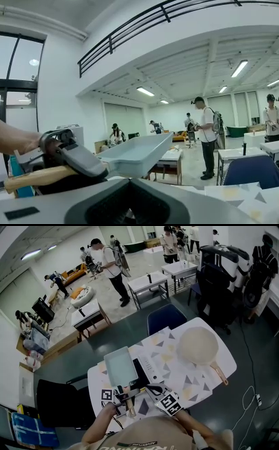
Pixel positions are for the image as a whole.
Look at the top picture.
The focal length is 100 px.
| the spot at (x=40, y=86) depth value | 220 cm |
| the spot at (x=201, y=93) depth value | 539 cm |
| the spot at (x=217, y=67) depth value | 283 cm |
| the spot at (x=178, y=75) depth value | 339 cm |
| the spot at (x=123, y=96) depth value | 508 cm |
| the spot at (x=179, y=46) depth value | 173 cm |
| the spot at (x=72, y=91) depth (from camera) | 300 cm |
